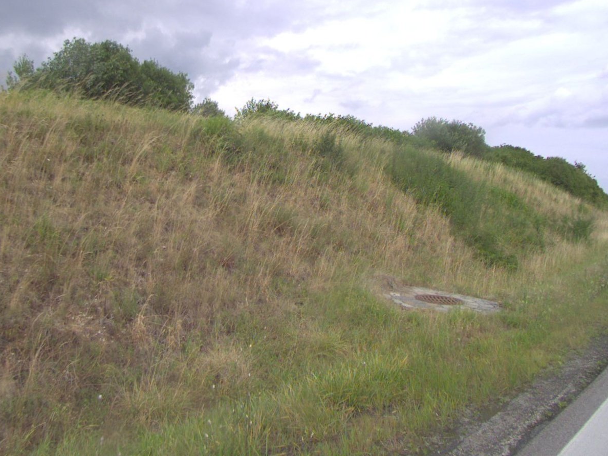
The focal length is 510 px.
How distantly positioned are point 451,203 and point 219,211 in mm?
10106

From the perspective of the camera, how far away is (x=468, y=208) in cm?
1715

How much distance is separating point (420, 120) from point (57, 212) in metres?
56.8

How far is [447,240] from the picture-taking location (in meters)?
14.4

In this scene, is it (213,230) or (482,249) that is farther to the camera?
(482,249)

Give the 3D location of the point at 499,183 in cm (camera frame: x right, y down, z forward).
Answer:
(973, -220, 2735)

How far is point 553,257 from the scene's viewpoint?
1805 centimetres

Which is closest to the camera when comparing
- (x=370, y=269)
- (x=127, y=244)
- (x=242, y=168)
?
(x=127, y=244)

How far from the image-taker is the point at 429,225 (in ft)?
48.0

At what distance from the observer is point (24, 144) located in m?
7.38

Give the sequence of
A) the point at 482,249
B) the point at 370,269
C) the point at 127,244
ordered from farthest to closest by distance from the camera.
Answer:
the point at 482,249
the point at 370,269
the point at 127,244

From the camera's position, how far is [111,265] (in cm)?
653

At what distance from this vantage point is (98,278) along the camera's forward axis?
6.14m

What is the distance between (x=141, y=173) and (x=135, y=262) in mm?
2408

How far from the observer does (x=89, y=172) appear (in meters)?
7.83

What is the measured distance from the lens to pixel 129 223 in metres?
7.42

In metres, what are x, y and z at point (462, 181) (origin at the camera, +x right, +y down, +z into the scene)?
(5.93, -1.71, 20.43)

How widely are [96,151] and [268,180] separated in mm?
4165

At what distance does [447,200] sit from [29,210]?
44.5 feet

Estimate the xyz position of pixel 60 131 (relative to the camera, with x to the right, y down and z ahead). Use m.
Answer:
(-4.38, -1.66, 8.61)

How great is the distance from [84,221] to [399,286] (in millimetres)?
5439

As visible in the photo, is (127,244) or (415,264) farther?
(415,264)

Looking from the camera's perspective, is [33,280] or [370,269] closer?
[33,280]
